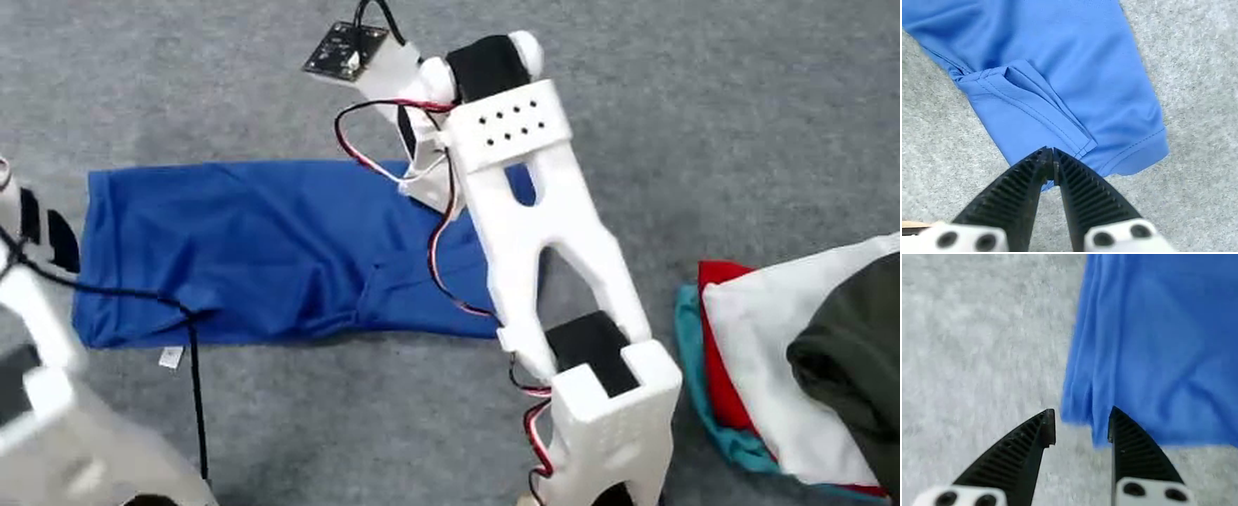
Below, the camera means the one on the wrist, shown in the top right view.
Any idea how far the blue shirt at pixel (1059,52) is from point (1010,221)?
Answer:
15.1 cm
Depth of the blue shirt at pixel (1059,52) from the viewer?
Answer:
20.2 cm
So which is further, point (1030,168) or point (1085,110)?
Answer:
Point (1085,110)
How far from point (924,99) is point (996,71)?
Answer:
7.3 cm
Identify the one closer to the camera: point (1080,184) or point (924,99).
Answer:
Point (1080,184)
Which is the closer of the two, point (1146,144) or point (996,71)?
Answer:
Point (996,71)
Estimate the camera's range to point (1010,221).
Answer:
8.5 cm
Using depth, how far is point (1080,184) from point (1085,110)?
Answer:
12.0 cm
